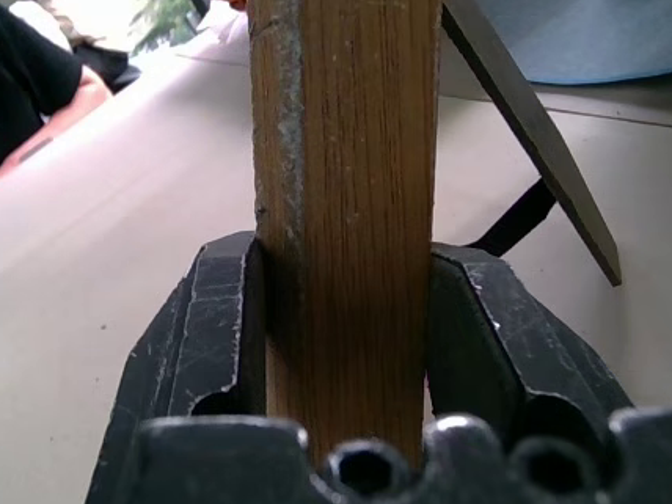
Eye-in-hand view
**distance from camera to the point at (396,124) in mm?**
94mm

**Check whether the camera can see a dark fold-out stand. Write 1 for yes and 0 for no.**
1

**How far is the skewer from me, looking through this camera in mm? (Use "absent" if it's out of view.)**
absent

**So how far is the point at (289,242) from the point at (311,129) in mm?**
18mm

